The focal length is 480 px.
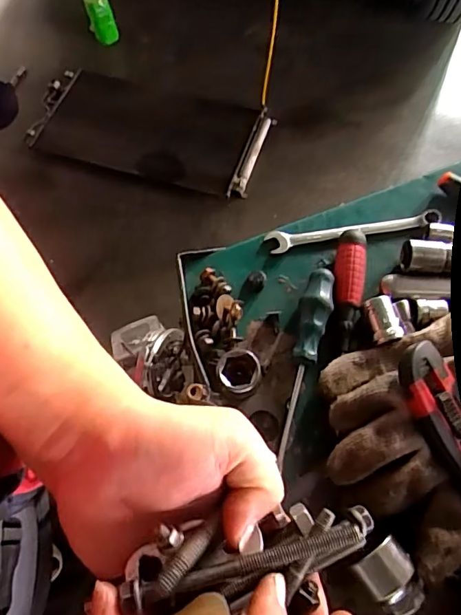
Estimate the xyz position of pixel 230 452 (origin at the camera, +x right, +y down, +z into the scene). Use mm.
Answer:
(0, 65, 214)

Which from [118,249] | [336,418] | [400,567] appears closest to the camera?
[400,567]

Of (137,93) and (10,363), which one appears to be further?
(137,93)

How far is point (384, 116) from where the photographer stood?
1564mm

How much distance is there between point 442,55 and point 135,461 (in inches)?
71.46

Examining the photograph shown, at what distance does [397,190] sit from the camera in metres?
0.462

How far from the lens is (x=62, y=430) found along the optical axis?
0.227m

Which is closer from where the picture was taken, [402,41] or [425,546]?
[425,546]

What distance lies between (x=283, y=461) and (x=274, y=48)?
5.141 ft

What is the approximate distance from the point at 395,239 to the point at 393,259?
2.2 cm

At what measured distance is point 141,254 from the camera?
1.458 m

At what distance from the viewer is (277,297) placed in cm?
43.2

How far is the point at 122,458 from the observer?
21.5 centimetres

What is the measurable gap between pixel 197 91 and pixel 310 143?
0.501 metres

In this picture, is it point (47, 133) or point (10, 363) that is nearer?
point (10, 363)

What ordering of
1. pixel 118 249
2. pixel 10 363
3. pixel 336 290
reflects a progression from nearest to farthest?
1. pixel 10 363
2. pixel 336 290
3. pixel 118 249

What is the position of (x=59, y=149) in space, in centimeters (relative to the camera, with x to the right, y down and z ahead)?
(-57.3, -52.9, 161.3)

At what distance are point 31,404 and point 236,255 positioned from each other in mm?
254

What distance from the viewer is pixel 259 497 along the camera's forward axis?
0.703 ft

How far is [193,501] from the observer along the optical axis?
8.74 inches

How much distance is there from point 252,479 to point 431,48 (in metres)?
1.800

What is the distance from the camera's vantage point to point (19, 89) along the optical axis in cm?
175.7

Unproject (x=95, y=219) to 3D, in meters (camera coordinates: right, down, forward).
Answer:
(-0.420, -0.274, 1.503)
